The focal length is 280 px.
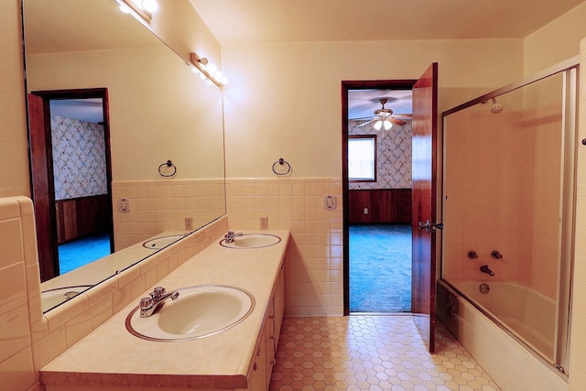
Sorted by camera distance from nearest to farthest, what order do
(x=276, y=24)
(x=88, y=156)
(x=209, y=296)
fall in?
1. (x=88, y=156)
2. (x=209, y=296)
3. (x=276, y=24)

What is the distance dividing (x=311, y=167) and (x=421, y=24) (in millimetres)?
1345

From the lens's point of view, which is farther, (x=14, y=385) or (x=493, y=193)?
(x=493, y=193)

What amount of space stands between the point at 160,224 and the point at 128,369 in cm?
82

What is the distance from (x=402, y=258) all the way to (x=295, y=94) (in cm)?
297

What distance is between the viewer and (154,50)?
1.44 metres

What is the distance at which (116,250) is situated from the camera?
44.6 inches

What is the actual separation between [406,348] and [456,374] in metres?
0.33

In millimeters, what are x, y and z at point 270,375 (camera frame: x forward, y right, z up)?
(1612, -128, -1031)

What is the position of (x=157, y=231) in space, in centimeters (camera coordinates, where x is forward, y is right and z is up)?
(141, -68, -18)

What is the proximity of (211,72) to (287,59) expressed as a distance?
0.67 metres

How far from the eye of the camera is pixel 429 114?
193 centimetres

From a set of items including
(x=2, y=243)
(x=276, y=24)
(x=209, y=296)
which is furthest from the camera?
(x=276, y=24)

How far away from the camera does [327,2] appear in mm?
1816

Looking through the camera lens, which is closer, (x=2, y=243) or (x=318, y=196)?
(x=2, y=243)

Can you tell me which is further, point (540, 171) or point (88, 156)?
point (540, 171)

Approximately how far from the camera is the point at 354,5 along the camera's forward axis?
6.11 feet

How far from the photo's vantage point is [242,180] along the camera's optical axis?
245 centimetres

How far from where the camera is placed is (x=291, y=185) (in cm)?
242

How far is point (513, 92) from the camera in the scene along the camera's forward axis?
236cm

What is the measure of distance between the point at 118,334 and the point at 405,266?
143 inches

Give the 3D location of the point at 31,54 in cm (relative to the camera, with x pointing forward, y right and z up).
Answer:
(78, -72, 39)

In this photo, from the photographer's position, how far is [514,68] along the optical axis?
7.76ft
